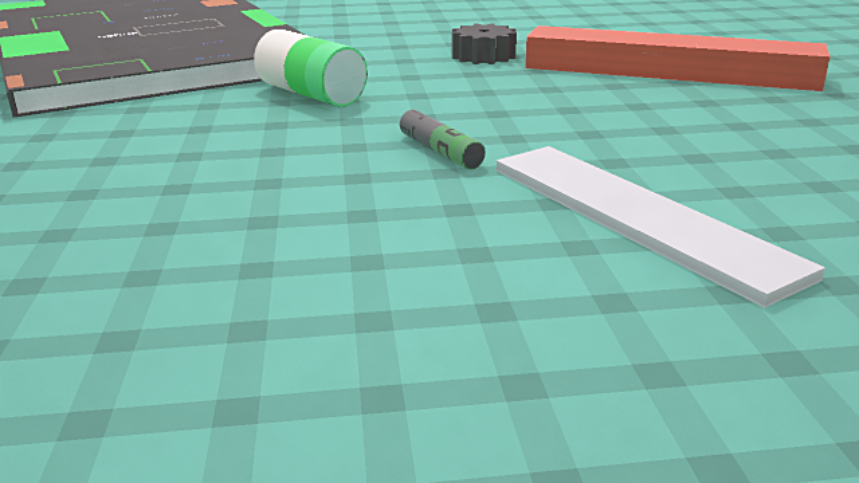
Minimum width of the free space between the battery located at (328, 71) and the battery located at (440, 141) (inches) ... 2 in
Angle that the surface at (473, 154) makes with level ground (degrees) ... 90 degrees
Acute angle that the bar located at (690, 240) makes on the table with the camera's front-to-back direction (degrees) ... 33 degrees
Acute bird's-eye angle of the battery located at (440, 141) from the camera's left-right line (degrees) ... 58 degrees
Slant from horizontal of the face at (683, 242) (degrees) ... 0 degrees
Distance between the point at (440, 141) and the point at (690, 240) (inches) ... 4 in
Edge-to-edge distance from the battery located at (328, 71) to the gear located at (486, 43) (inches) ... 3 in
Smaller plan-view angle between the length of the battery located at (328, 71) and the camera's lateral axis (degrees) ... 45 degrees
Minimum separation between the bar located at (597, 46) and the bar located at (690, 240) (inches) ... 5 in
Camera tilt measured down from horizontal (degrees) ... 27 degrees
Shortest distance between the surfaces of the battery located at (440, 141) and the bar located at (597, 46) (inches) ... 4 in
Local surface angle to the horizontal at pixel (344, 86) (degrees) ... 90 degrees
